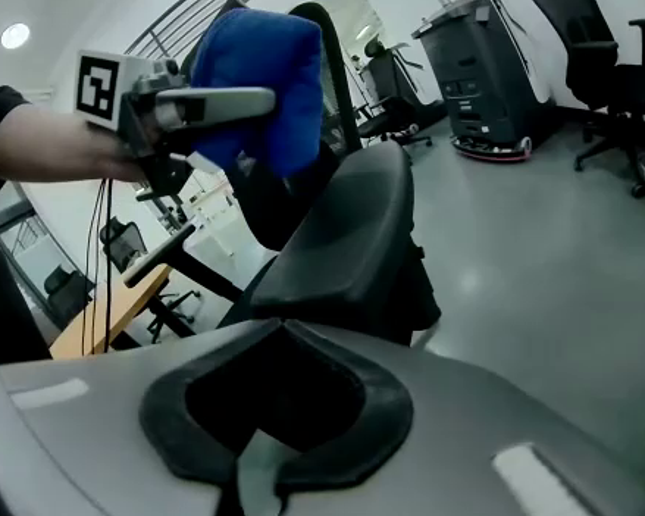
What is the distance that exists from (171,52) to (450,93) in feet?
12.431

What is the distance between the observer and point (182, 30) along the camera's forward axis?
1.778 metres

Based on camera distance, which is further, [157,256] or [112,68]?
[157,256]

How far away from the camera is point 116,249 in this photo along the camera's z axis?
1.559 meters

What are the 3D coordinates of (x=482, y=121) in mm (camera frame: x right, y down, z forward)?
(1088, -816, 1146)

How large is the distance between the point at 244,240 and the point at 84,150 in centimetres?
262.5

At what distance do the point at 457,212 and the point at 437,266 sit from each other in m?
0.400

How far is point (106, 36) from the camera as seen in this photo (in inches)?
55.72

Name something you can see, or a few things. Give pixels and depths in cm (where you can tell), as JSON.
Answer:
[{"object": "black padded armrest", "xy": [346, 224]}, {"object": "cloth", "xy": [272, 58], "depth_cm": 12.6}]

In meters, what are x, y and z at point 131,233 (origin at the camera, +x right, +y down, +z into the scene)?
(-1.710, -0.148, 1.571)

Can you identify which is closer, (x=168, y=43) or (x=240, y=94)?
(x=240, y=94)

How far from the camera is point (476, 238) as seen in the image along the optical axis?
1038 mm

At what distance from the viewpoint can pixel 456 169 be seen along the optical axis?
58.18 inches

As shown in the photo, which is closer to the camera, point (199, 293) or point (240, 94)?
point (240, 94)

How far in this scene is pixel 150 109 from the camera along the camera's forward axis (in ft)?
0.396

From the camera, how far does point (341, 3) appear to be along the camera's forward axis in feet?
7.253

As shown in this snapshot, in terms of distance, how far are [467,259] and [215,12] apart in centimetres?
417.2

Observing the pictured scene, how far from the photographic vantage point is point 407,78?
1.954 metres
